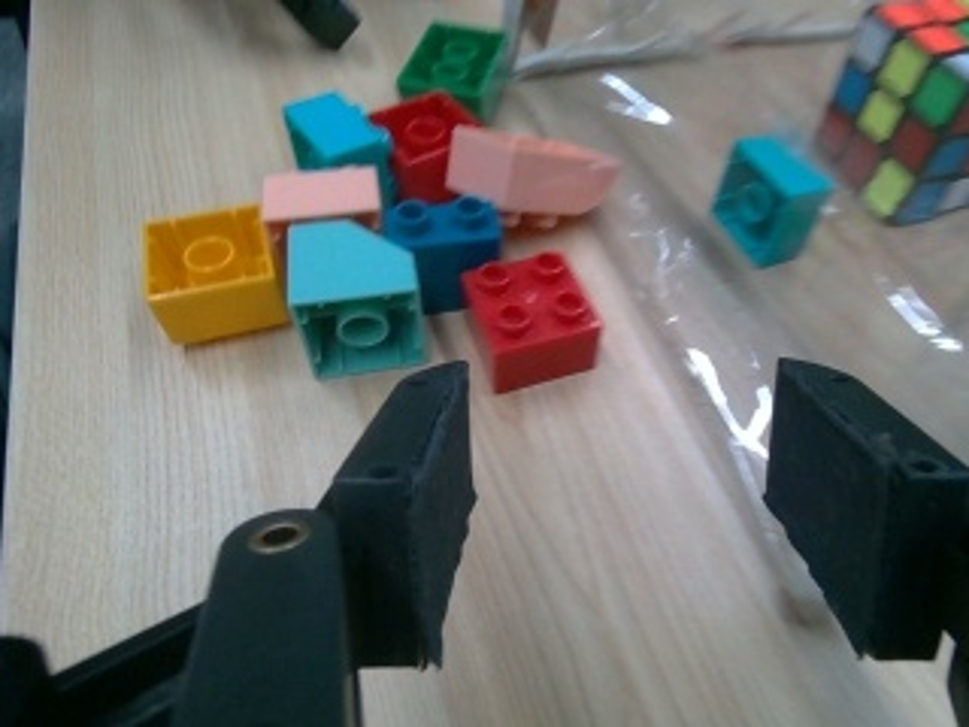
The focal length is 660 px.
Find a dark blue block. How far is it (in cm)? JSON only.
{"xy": [449, 234], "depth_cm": 18.3}
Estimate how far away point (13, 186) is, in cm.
116.5
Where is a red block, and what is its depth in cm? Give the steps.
Position in the image: (531, 316)
Edge pixels: (518, 262), (550, 379)
Apparent size = sqrt((550 - 518)**2 + (379 - 262)**2) = 121 px
Real size ~ 3.5 cm
Distance = focal length * real size / apparent size = 660 * 3.5 / 121 = 19.1 cm
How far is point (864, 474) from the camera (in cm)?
7.9
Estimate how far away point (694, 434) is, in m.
0.184
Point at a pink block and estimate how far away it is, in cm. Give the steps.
Position in the image: (534, 174)
Edge pixels: (449, 162), (607, 187)
Apparent size = sqrt((607 - 449)**2 + (187 - 162)**2) = 160 px
Real size ~ 5.2 cm
Distance = focal length * real size / apparent size = 660 * 5.2 / 160 = 21.4 cm
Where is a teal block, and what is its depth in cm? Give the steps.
Position in the image: (352, 274)
Edge pixels: (342, 224), (365, 370)
Apparent size = sqrt((365 - 342)**2 + (370 - 224)**2) = 148 px
Real size ~ 4.1 cm
Distance = focal length * real size / apparent size = 660 * 4.1 / 148 = 18.3 cm
